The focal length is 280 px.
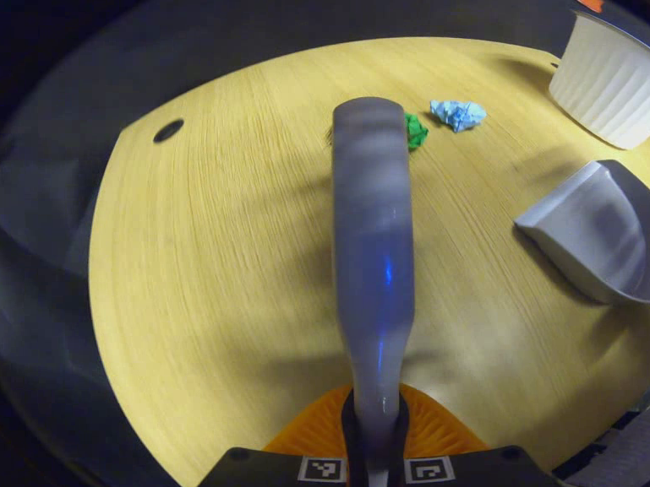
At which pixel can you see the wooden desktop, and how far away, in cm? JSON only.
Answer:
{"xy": [215, 253], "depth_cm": 23.7}

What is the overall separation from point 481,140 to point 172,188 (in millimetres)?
360

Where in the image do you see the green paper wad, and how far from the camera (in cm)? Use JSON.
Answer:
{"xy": [415, 131], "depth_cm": 23.8}

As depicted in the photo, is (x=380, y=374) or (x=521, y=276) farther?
(x=521, y=276)

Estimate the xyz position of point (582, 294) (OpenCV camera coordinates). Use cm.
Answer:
(24.1, 5.0, 16.8)

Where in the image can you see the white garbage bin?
(617, 89)

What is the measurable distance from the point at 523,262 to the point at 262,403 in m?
0.26

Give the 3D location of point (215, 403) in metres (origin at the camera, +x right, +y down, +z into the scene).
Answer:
(-0.105, 0.149, 0.184)

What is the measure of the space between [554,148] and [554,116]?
0.336ft

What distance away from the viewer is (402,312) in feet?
0.33

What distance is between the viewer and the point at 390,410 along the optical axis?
3.62 inches

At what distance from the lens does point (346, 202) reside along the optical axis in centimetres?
11.0

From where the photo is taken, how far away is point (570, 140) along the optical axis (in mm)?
236

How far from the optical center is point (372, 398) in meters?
0.10

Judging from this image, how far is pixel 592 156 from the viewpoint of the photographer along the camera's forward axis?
221 millimetres

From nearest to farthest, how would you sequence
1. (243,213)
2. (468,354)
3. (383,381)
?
(383,381)
(468,354)
(243,213)

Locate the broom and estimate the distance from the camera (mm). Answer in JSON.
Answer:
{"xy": [373, 236], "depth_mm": 104}

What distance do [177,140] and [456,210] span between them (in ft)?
1.24

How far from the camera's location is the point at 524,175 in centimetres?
22.4

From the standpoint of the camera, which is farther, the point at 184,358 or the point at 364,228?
the point at 184,358

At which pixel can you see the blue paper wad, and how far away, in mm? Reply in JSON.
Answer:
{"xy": [457, 114], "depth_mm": 248}

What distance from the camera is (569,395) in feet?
0.44
